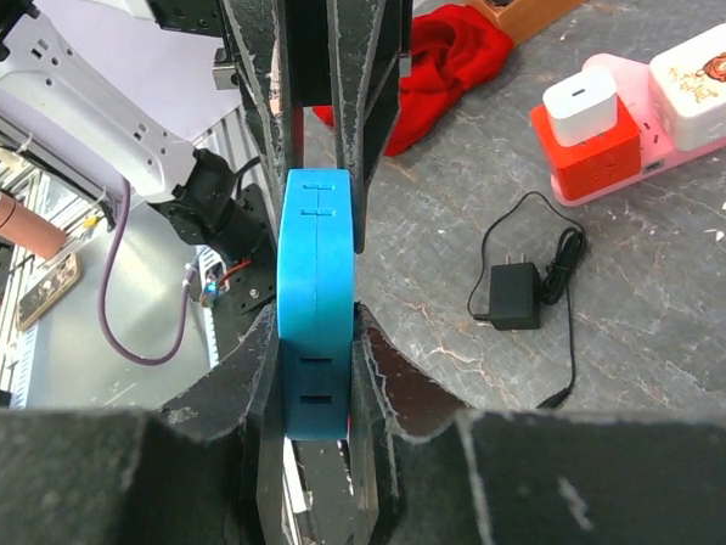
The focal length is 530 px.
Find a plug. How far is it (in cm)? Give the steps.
Location: (515, 284)
Endpoints: (512, 263), (512, 329)
Size in the image = 329 - 263 = 66 px
Actual size ≈ 5.3 cm
Distance from the camera = focal length × actual size / size in the image = 530 × 5.3 / 66 = 42.6 cm
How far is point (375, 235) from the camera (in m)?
0.562
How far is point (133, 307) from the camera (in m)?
0.740
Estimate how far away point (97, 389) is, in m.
0.686
